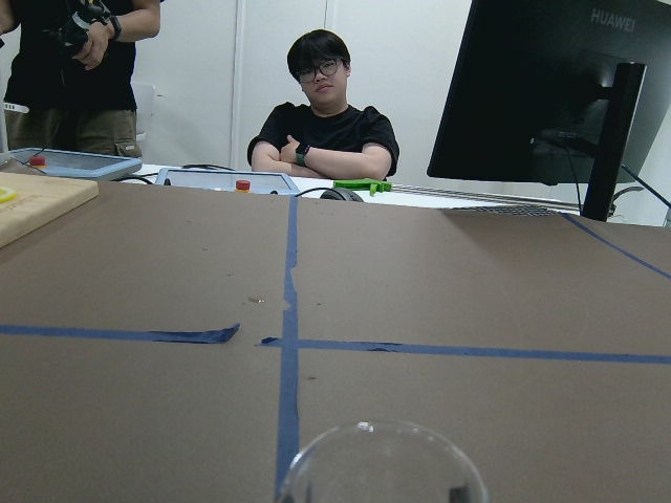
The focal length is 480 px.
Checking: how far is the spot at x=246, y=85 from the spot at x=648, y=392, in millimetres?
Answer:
Roughly 2380 mm in a straight line.
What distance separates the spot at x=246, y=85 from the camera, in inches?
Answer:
94.6 in.
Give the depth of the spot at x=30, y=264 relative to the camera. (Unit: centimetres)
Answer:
Depth: 37.3 cm.
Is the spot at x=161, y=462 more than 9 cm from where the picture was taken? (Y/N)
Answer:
Y
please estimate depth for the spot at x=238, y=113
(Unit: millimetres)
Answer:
Depth: 2438 mm.
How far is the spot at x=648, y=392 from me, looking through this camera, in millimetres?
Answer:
The depth is 294 mm.
